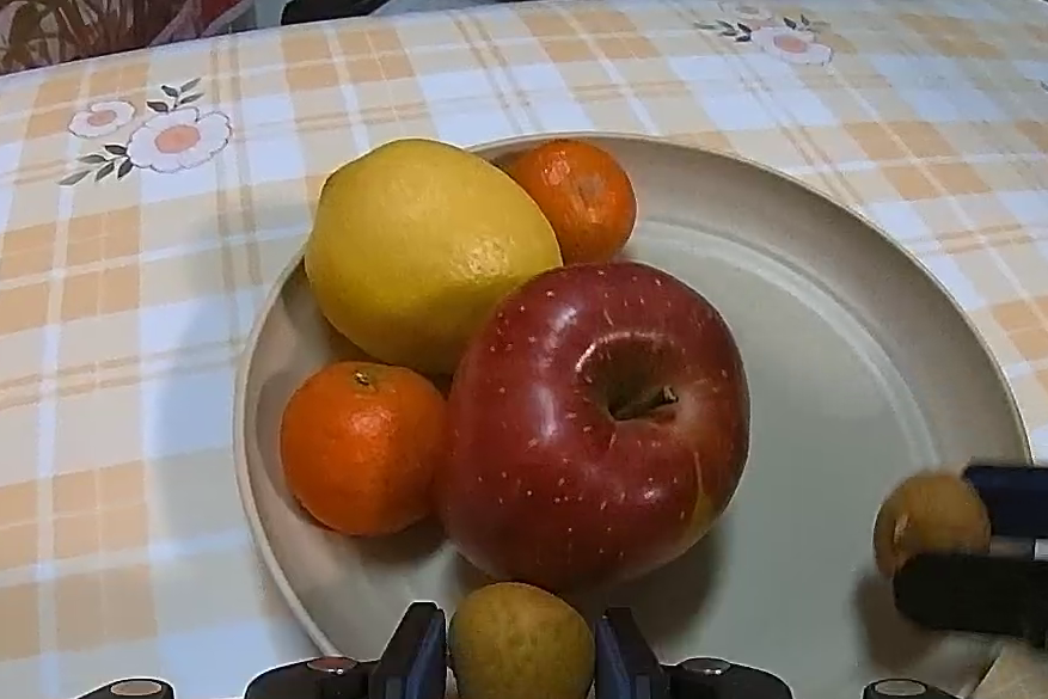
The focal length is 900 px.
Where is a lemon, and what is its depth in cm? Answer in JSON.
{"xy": [424, 233], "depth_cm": 19.5}
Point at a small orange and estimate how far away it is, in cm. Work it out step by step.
Position in the image: (357, 428)
Endpoints: (345, 533), (372, 362)
Span in the image = sqrt((372 - 345)^2 + (533 - 362)^2) = 173 px
Real span ≈ 3.7 cm
Depth = focal length * real span / span in the image = 900 * 3.7 / 173 = 19.2 cm
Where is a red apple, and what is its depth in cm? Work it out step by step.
Position in the image: (596, 406)
Endpoints: (576, 588), (619, 261)
Span in the image = sqrt((619 - 576)^2 + (588 - 261)^2) = 330 px
Real span ≈ 6.3 cm
Depth = focal length * real span / span in the image = 900 * 6.3 / 330 = 17.2 cm
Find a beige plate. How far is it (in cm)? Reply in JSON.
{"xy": [869, 379], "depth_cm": 24.5}
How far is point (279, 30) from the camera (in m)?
0.352
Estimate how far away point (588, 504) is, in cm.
15.8
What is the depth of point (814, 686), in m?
0.188
